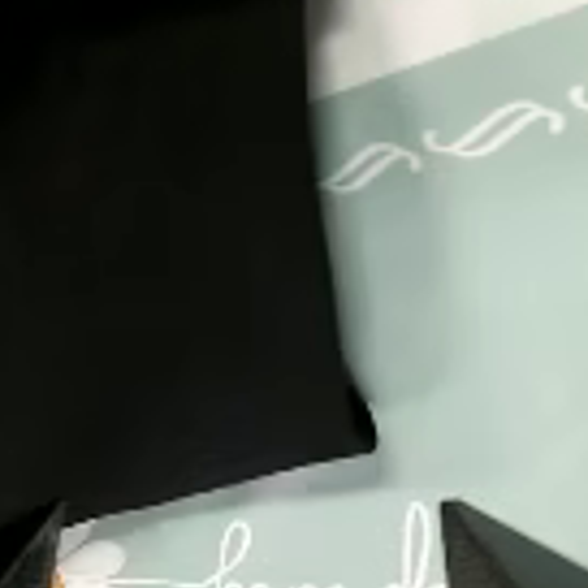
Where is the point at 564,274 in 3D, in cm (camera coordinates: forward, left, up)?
(23.9, -6.4, 0.5)

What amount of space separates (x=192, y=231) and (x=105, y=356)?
0.058 m

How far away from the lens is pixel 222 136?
273 mm

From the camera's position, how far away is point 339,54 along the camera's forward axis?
0.842 feet

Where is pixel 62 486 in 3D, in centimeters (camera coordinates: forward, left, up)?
(34.8, 8.3, -6.9)

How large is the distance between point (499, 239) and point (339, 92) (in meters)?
0.056

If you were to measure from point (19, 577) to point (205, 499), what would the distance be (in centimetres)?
17.1

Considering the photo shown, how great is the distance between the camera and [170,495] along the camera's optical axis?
0.333 m

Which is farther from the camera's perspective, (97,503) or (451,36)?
(97,503)

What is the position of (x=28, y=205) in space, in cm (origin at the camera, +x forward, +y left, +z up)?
(31.3, 8.5, 2.8)

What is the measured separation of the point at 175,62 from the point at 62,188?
2.33 inches

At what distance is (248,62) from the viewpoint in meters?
0.262

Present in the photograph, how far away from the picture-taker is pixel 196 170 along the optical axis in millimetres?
281

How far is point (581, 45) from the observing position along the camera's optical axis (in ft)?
0.733

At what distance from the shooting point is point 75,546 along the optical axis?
37.9 centimetres

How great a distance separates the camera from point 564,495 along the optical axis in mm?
256

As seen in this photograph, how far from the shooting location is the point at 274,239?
0.900 feet

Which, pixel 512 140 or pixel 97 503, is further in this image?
pixel 97 503

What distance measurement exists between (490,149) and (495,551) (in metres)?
0.108

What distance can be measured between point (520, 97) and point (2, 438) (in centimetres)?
22.0

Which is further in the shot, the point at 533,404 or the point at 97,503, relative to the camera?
the point at 97,503
